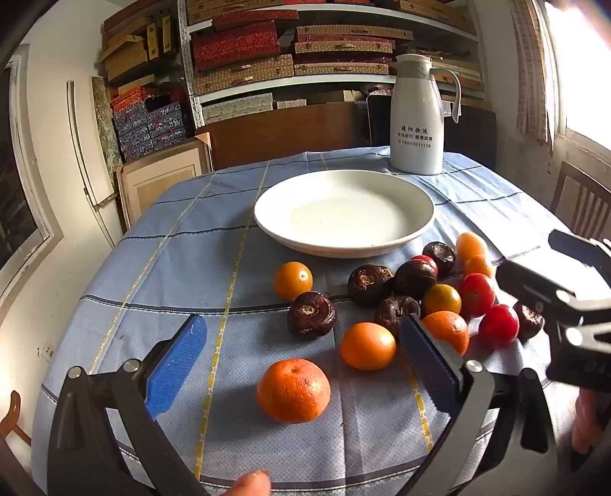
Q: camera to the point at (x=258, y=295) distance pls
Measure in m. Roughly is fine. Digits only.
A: 0.24
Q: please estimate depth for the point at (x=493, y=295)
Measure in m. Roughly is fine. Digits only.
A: 0.16
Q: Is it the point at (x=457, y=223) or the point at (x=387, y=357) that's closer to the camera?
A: point at (x=387, y=357)
